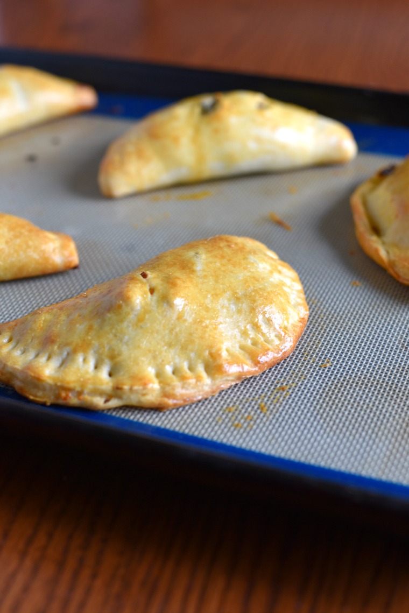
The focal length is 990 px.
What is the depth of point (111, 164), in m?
0.52
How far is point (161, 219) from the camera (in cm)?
50.2
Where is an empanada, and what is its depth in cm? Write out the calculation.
Location: (220, 142)
Opposite edges: (104, 157), (347, 127)
Apparent span = √((347 − 104)² + (157 − 127)²) = 245 px
True span ≈ 13.0 cm
Depth = focal length × true span / apparent span = 990 × 13.0 / 245 = 52.5 cm
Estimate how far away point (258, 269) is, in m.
0.43
